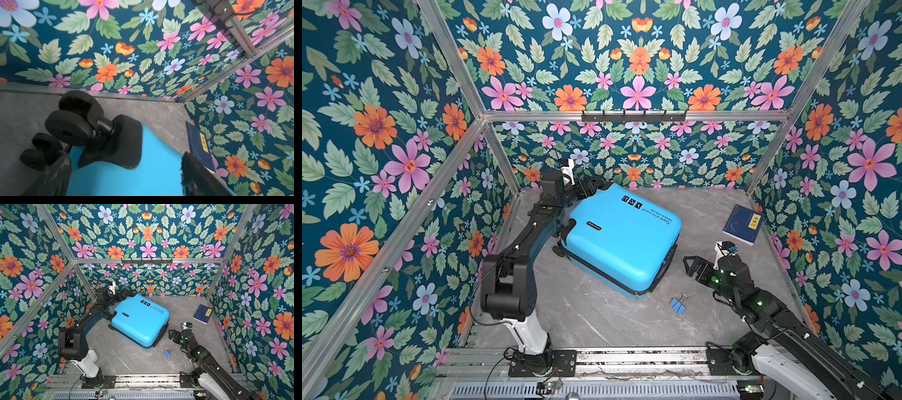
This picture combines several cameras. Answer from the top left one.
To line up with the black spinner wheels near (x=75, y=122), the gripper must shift left.
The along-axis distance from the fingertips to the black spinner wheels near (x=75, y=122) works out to 6 centimetres.
